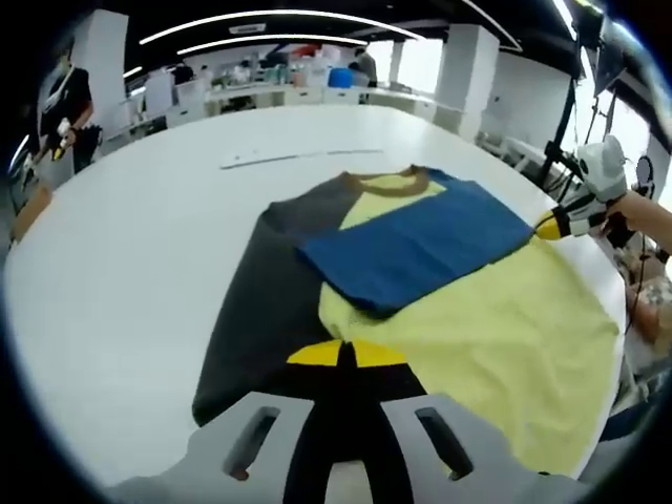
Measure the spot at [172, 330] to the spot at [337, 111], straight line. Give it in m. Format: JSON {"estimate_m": 0.822}
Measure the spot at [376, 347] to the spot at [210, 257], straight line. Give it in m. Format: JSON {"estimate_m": 0.157}
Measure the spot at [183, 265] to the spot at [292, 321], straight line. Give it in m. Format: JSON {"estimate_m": 0.119}
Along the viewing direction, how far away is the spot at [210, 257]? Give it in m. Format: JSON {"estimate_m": 0.171}
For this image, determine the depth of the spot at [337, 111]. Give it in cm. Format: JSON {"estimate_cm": 71.2}
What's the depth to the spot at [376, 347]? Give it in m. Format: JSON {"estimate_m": 0.102}
